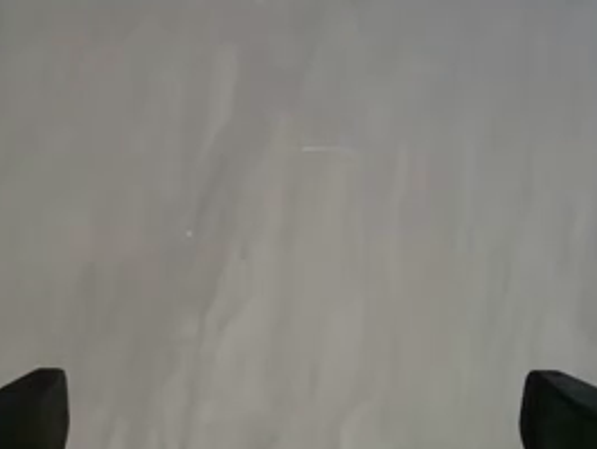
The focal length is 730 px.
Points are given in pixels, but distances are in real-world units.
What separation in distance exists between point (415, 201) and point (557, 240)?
0.03 meters

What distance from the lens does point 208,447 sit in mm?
148

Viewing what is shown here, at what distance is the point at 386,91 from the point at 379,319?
0.06 m

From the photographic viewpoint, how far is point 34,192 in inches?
7.31

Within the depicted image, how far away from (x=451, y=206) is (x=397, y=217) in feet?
0.04

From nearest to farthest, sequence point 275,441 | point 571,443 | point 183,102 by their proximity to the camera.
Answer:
point 571,443 < point 275,441 < point 183,102

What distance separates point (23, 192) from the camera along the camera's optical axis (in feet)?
0.61

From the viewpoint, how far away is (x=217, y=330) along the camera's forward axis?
0.16 m

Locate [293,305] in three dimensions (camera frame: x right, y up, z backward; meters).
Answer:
(-0.001, -0.018, -0.161)

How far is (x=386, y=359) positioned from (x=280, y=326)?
0.02m

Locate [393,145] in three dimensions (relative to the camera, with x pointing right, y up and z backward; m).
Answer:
(0.021, 0.018, -0.176)

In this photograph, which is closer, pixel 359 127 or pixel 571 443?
pixel 571 443

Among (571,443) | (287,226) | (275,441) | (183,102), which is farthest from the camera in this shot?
(183,102)

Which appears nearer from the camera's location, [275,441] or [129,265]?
[275,441]

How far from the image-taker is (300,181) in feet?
0.58

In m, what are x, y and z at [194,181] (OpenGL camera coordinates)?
(-0.026, 0.010, -0.180)

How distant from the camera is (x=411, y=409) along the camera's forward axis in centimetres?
14.7

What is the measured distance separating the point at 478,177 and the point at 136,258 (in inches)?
3.16

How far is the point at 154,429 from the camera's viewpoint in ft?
0.50

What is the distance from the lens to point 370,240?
0.17 metres

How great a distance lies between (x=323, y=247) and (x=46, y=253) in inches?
2.71

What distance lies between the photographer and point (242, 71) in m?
0.19

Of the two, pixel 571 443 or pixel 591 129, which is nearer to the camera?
pixel 571 443
